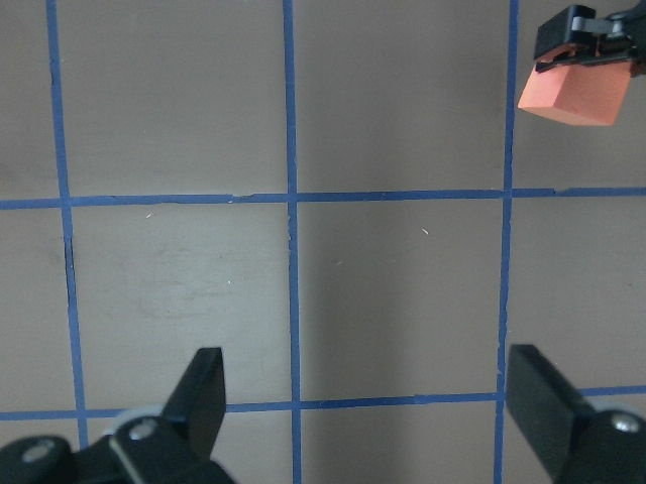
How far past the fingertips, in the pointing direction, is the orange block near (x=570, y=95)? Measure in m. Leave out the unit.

0.249

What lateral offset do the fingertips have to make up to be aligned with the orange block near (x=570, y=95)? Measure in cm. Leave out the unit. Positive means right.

17.5

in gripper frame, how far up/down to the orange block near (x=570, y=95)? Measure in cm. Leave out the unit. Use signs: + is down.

-10.7

